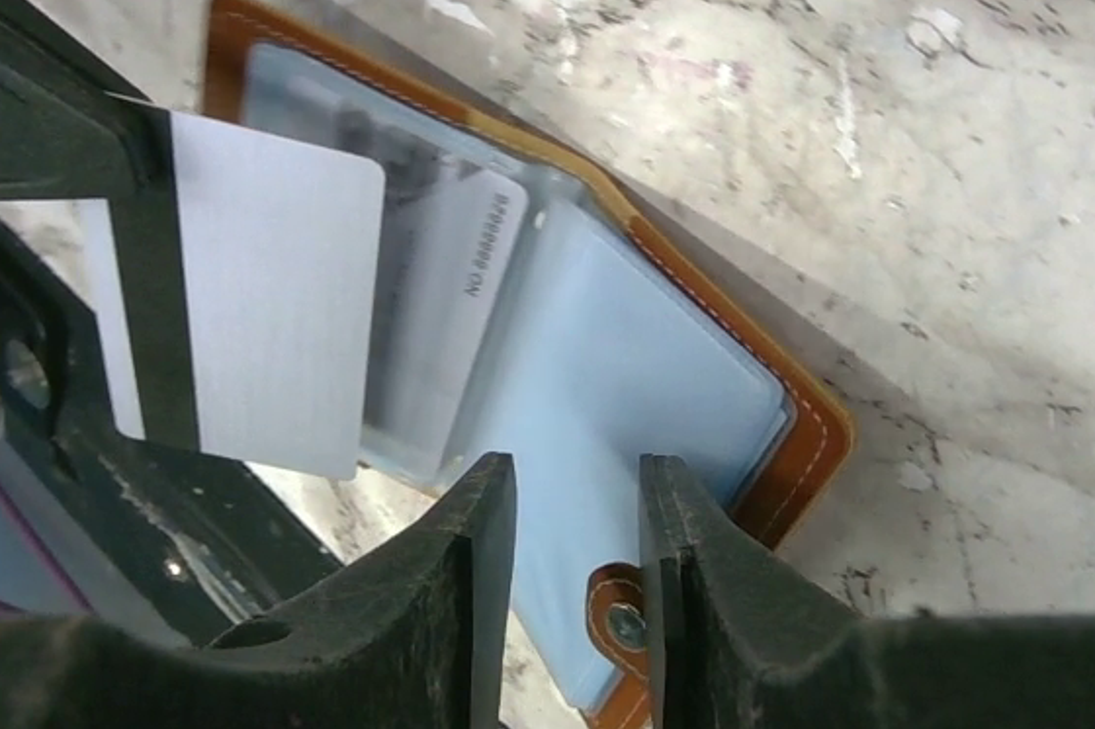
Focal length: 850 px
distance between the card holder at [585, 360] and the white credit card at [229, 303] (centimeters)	6.9
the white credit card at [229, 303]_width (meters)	0.054
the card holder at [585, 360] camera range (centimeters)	17.1
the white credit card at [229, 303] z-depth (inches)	6.4
